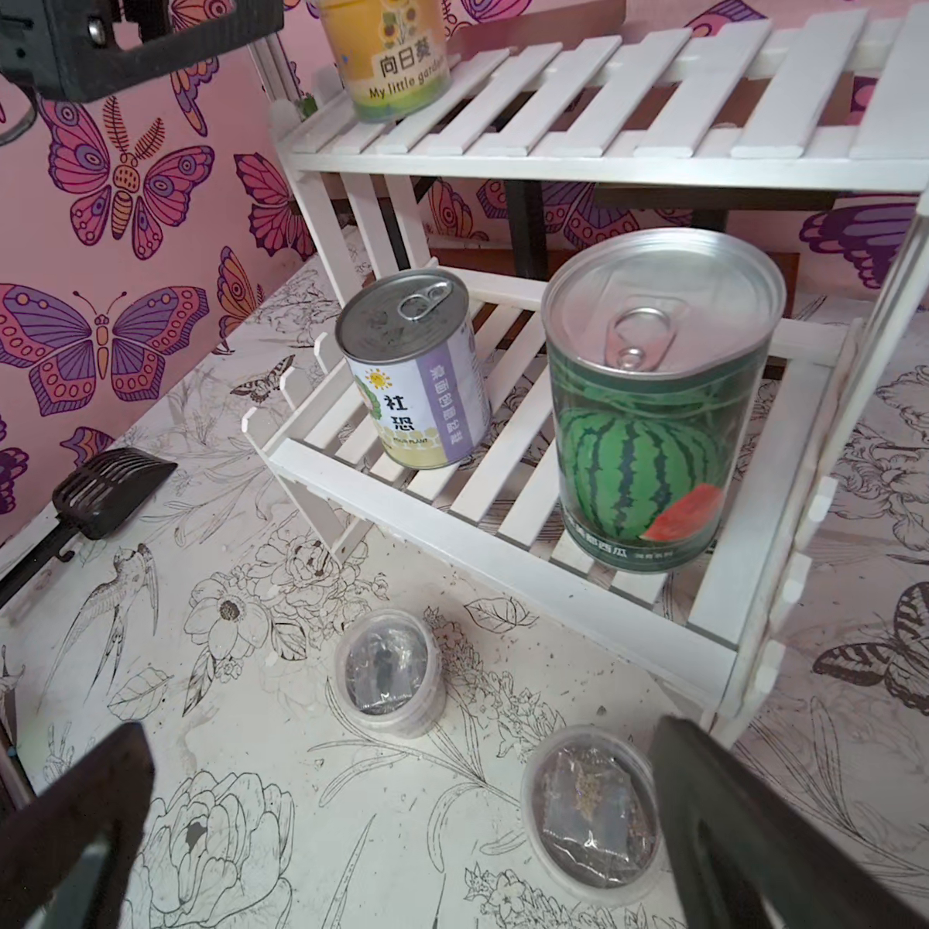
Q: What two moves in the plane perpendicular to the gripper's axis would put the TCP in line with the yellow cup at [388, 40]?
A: Left by 1.0 centimetres, then up by 14.0 centimetres.
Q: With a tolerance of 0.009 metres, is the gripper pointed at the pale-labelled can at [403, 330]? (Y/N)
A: N.
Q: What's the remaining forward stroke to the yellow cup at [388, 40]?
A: Approx. 23.4 centimetres.
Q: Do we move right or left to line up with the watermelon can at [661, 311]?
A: Right.
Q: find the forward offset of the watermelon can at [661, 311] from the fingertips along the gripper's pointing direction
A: Approx. 11.7 centimetres.
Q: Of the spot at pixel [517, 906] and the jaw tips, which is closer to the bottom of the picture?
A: The spot at pixel [517, 906].
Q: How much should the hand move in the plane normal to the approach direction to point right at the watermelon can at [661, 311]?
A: Right by 8.6 centimetres, then up by 4.9 centimetres.
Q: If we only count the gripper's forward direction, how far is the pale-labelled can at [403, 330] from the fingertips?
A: Approx. 21.2 centimetres.
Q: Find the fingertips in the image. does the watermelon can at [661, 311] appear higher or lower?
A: Higher.
